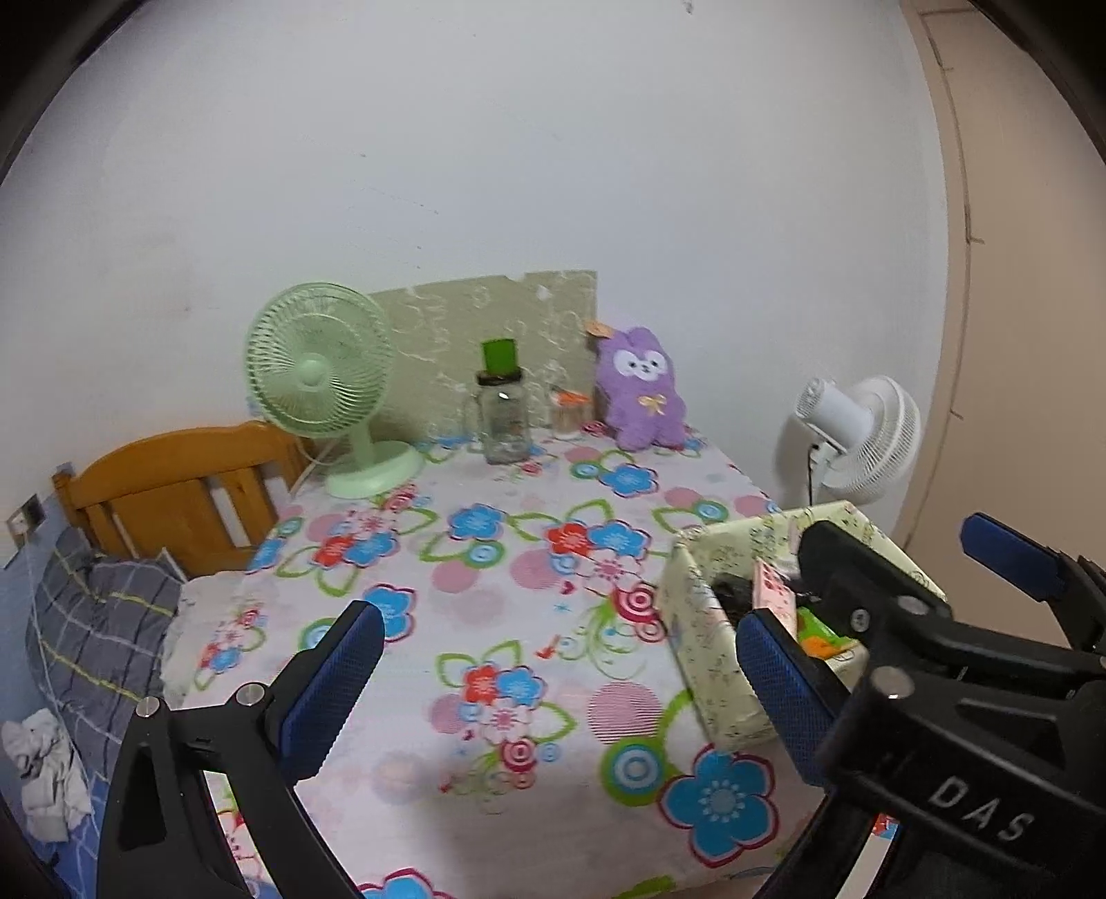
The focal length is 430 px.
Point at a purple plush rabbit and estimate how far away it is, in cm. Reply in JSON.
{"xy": [640, 391], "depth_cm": 65.9}
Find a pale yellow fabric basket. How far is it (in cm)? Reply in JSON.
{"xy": [699, 644], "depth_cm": 26.9}
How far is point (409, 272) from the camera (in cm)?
62.0
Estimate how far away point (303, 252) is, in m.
0.558
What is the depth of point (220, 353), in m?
0.596
